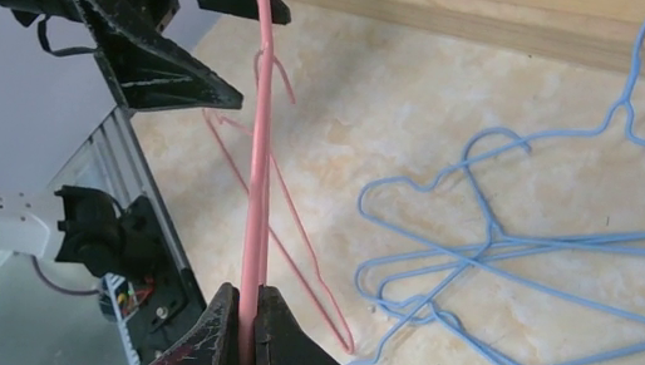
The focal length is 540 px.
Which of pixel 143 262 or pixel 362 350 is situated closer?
pixel 362 350

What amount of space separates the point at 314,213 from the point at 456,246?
6.36 inches

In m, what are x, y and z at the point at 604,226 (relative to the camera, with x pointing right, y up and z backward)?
(0.215, -0.035, -0.436)

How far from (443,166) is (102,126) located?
60.6cm

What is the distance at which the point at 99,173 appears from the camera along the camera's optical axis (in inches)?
32.95

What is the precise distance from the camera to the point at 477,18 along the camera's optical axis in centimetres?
51.3

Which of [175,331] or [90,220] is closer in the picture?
[90,220]

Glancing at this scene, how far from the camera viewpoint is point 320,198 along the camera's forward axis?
59.0 centimetres

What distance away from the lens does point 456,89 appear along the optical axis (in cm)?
55.1

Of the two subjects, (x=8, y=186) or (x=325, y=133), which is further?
(x=8, y=186)

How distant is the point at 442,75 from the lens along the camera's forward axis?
1.855ft

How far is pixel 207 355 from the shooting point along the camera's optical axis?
3.56 inches

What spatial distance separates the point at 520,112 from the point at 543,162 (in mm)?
55

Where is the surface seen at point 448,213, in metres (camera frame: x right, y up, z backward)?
(0.113, -0.029, -0.506)

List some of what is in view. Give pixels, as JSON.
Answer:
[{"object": "thin pink-red wire clothes hanger", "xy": [256, 166]}]

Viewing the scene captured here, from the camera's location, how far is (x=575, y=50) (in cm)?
47.7

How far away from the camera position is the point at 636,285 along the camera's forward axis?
1.342ft

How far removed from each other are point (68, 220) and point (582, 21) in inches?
20.52
